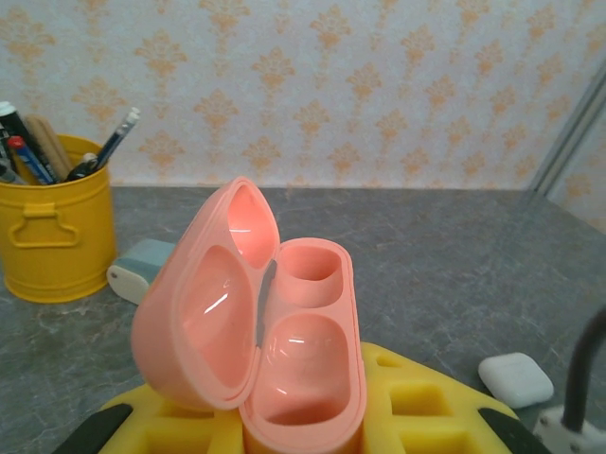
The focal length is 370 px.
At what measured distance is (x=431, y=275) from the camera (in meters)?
0.453

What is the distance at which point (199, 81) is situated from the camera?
483 mm

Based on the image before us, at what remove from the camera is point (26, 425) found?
23.6 cm

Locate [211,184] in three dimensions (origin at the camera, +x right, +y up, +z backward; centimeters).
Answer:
(-12.9, 6.4, -55.2)

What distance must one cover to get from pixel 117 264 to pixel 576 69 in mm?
812

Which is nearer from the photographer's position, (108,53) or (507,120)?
(108,53)

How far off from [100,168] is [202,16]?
0.260 metres

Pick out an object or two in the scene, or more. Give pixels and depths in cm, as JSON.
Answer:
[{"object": "open pink case", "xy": [285, 323], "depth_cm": 7.5}]

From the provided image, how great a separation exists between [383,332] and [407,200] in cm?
31.3

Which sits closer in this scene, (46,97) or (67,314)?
(67,314)

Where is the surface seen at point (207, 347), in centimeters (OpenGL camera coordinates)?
(-1.5, -2.0, -6.2)

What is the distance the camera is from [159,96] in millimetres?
478

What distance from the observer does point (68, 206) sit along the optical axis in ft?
0.897

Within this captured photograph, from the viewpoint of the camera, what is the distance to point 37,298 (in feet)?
1.020

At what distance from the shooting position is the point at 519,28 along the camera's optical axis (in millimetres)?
587

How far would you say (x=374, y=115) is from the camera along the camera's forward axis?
59.4 centimetres

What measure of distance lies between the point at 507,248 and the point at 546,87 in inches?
13.54

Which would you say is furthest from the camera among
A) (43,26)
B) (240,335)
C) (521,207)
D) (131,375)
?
(521,207)
